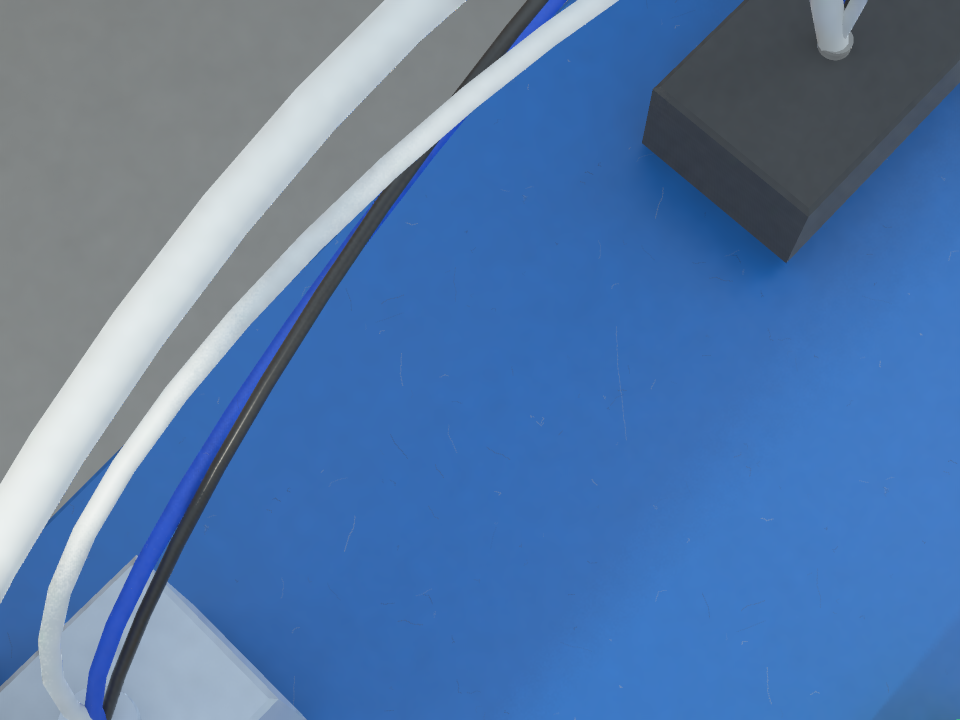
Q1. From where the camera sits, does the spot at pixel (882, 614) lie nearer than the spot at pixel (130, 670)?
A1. Nope.

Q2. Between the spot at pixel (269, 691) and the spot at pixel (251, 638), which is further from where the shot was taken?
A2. The spot at pixel (251, 638).

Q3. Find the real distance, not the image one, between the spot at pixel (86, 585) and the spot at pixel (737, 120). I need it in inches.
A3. 12.1 in.

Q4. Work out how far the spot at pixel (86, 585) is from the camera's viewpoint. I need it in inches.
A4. 23.1 in.

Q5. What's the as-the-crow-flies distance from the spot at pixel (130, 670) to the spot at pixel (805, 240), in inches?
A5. 12.5 in.

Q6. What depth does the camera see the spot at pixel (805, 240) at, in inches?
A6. 24.5 in.

